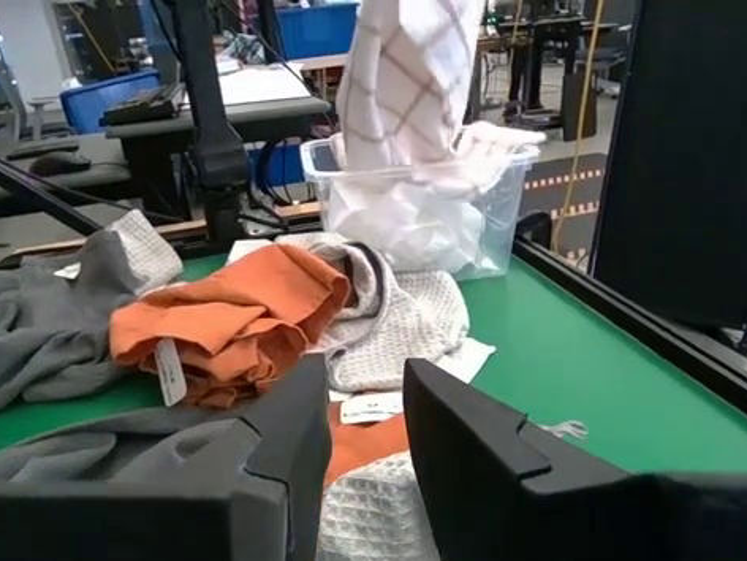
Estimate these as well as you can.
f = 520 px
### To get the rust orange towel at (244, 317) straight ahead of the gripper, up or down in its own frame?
It's down.

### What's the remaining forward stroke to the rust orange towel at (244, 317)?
The rust orange towel at (244, 317): 29.2 cm.

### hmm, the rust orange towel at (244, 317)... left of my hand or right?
Left, that's it.

